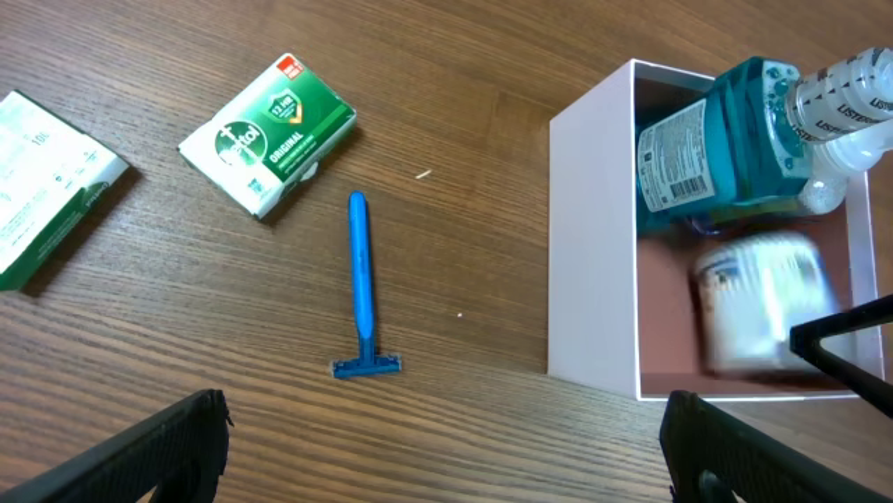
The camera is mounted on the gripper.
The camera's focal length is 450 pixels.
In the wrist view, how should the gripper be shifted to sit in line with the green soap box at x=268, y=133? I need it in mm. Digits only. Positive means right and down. -101, -20
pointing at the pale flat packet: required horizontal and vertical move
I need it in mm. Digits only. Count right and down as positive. -202, -5
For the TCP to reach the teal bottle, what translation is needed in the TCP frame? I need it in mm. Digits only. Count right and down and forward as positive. 151, -20, 189
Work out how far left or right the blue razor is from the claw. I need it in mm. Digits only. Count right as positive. -51
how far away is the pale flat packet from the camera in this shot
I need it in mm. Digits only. 223
